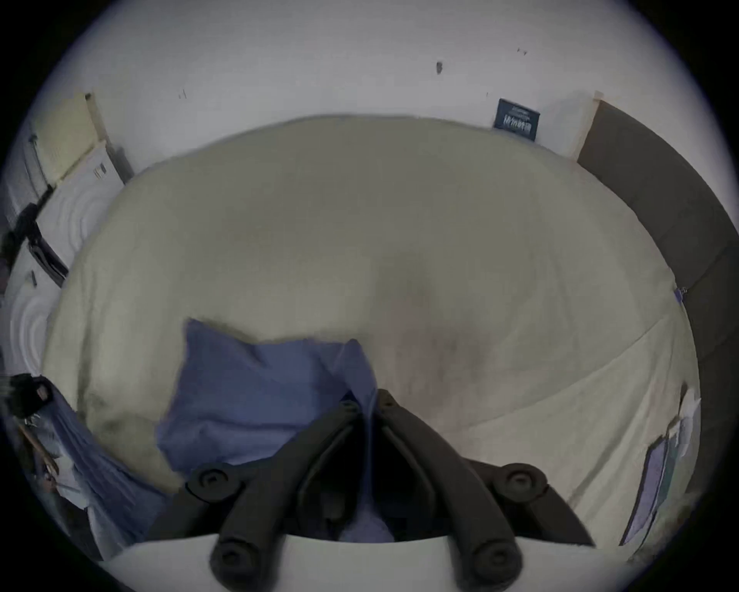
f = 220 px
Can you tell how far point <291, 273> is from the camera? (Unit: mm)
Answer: 207 mm.
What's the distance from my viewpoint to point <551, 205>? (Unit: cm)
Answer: 25 cm.
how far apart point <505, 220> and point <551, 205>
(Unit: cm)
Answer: 14 cm.
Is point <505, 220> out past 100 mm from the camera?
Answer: Yes.
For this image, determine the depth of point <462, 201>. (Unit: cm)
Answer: 25 cm.
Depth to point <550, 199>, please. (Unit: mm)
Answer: 264 mm.
